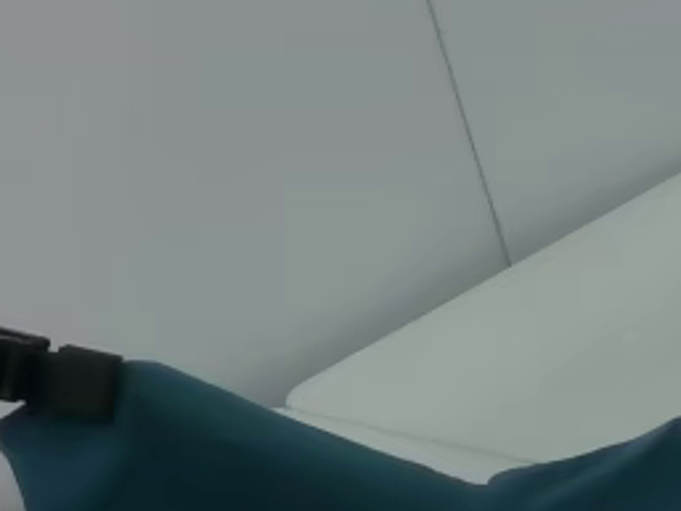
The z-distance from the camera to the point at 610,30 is 1114mm.
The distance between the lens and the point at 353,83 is 1016mm.
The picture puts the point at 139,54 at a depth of 943mm.
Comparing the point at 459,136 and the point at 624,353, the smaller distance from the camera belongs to the point at 624,353.
